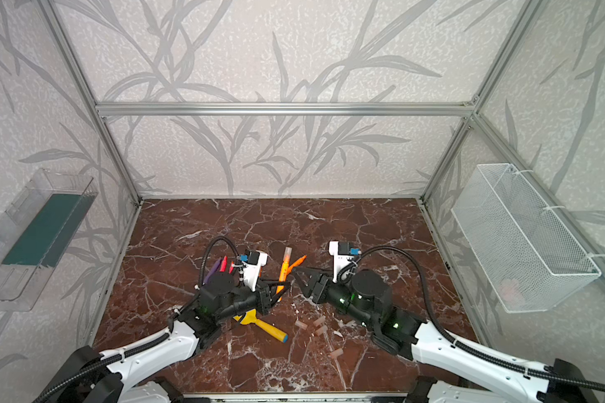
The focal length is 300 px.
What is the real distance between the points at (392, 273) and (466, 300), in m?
0.253
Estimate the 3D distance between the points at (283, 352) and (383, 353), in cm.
28.0
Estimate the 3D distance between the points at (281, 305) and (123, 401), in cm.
51.7
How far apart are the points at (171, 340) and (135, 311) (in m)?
0.449
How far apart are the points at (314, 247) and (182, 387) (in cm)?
59.4
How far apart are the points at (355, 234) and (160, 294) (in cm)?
71.0
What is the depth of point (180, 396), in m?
0.663
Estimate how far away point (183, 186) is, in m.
1.241
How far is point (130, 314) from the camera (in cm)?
92.4
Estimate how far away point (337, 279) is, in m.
0.651
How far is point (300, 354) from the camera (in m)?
0.848
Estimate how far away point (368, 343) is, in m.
0.869
